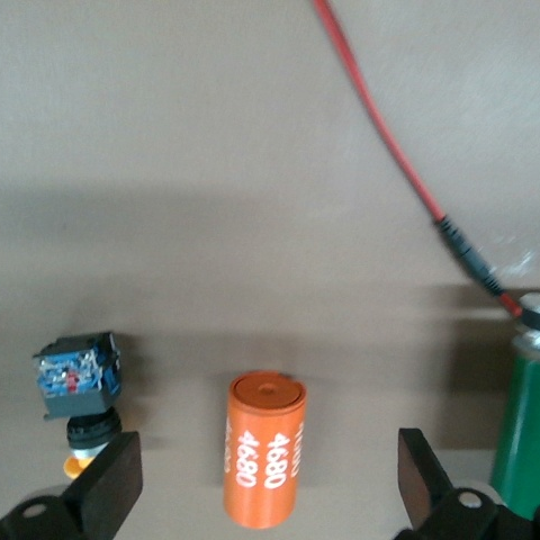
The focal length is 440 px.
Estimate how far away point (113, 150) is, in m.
0.234
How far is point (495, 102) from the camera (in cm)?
23.7
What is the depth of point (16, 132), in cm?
22.9
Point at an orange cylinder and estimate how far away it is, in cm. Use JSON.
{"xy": [267, 402], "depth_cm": 24.5}
